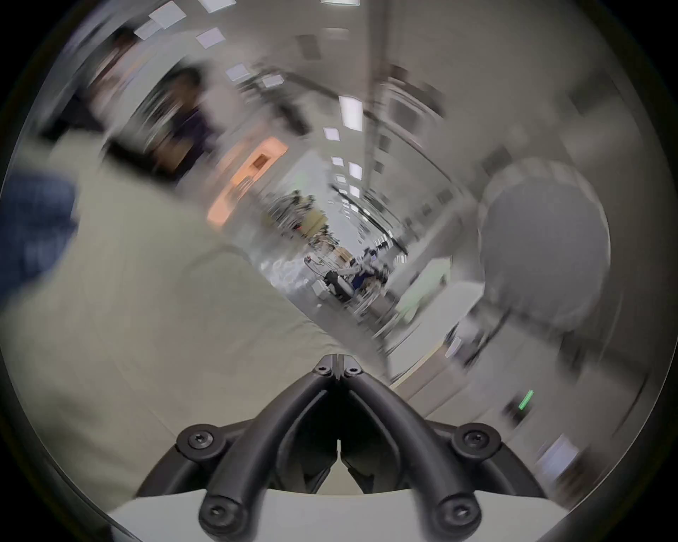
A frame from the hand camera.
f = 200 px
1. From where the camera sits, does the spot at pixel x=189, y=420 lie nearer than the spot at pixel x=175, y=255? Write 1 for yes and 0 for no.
1
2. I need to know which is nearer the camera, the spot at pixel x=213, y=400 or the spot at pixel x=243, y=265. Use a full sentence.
Comparing the spot at pixel x=213, y=400 with the spot at pixel x=243, y=265, the nearer to the camera is the spot at pixel x=213, y=400.
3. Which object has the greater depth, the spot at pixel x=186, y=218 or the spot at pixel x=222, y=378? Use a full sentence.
Of the two, the spot at pixel x=186, y=218 and the spot at pixel x=222, y=378, the farther is the spot at pixel x=186, y=218.
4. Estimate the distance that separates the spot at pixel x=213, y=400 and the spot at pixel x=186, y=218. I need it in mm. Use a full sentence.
The spot at pixel x=213, y=400 and the spot at pixel x=186, y=218 sit about 620 mm from each other.
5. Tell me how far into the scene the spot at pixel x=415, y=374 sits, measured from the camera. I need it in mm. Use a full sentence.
The camera depth at the spot at pixel x=415, y=374 is 935 mm.
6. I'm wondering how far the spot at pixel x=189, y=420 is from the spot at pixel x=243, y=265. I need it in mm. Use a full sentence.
The spot at pixel x=189, y=420 lies at a distance from the spot at pixel x=243, y=265 of about 654 mm.
